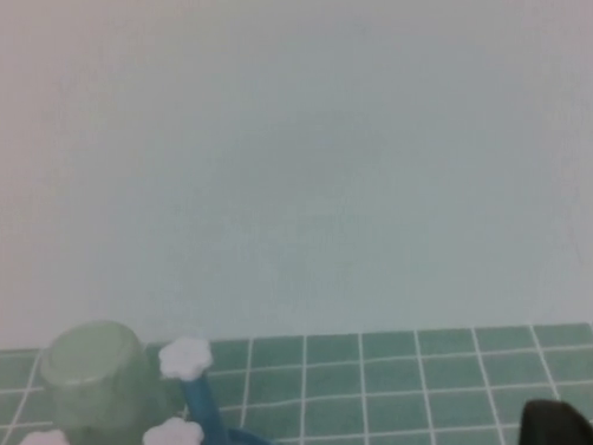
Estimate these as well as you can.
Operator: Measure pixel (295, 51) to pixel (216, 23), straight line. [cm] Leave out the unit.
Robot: 4.9
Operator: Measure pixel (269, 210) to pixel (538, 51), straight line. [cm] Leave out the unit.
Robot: 20.1
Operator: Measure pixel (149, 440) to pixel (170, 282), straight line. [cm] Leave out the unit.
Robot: 21.2
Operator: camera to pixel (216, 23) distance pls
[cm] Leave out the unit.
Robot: 42.4
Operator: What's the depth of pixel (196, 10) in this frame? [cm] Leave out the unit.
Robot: 42.0
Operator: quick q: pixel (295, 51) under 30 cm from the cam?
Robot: Nope
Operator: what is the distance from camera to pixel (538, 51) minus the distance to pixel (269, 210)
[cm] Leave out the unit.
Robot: -7.7
